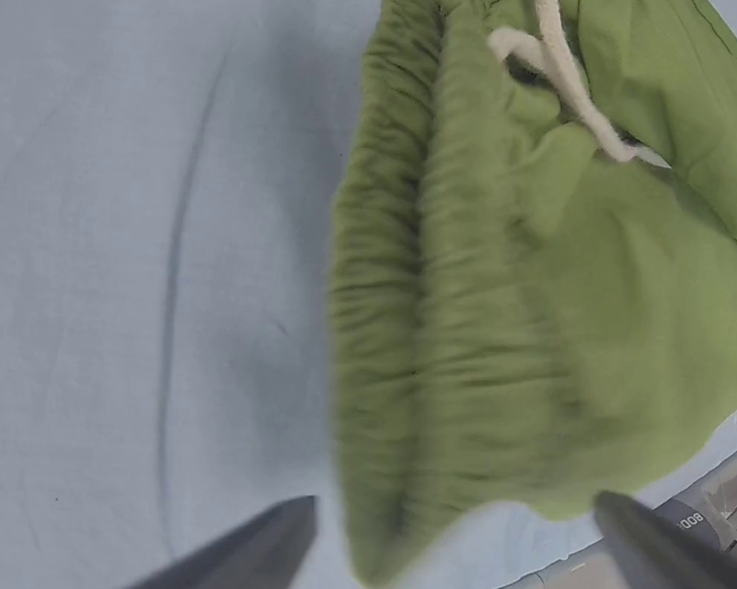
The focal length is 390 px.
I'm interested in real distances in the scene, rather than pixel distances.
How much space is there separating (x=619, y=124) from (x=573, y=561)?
0.823ft

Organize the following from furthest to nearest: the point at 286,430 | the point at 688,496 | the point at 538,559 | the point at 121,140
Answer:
the point at 688,496, the point at 538,559, the point at 286,430, the point at 121,140

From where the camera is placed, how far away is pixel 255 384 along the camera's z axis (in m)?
0.112

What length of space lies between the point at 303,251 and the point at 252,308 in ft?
0.071

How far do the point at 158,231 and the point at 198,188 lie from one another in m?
0.015

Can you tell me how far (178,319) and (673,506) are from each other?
0.370 meters

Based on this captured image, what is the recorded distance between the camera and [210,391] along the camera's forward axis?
0.353 ft

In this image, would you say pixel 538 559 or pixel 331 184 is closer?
pixel 331 184

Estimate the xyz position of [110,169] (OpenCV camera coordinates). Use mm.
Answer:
(-69, -33, 94)

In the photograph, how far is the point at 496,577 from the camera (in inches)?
6.42

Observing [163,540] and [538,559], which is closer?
[163,540]

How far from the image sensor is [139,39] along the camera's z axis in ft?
0.300

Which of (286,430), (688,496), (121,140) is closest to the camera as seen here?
(121,140)

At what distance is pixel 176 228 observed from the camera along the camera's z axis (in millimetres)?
101

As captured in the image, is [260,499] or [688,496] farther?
[688,496]

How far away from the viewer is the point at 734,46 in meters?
0.166

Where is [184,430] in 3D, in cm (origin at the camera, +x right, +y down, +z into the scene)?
(-5.4, 3.8, 10.6)

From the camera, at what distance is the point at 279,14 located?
0.341 feet

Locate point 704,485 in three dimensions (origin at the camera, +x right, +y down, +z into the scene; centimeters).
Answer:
(31.6, 18.7, 25.6)

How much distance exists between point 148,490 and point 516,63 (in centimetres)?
16.8

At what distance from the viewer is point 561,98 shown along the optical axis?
11.2 centimetres

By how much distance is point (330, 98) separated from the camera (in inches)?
4.43

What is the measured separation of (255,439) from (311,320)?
4.0 centimetres
